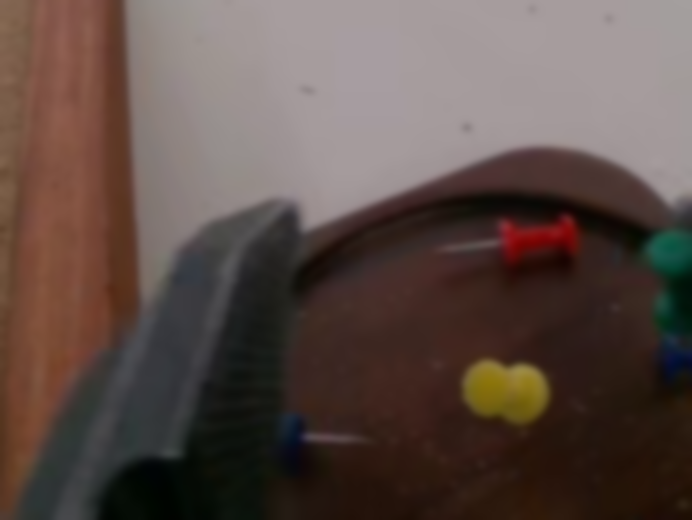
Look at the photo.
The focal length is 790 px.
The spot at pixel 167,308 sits 3 inches from the camera.
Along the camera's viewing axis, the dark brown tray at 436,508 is 5 inches out.
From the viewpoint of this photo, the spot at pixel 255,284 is 3 inches away.
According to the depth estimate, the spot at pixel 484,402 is 5 inches from the camera.
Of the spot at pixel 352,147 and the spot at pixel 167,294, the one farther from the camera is the spot at pixel 352,147.
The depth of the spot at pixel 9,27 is 8 inches.
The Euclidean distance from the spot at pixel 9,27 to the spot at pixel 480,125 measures 5 inches.
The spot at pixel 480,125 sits 7 inches from the camera.
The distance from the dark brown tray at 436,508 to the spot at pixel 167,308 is 3 inches.
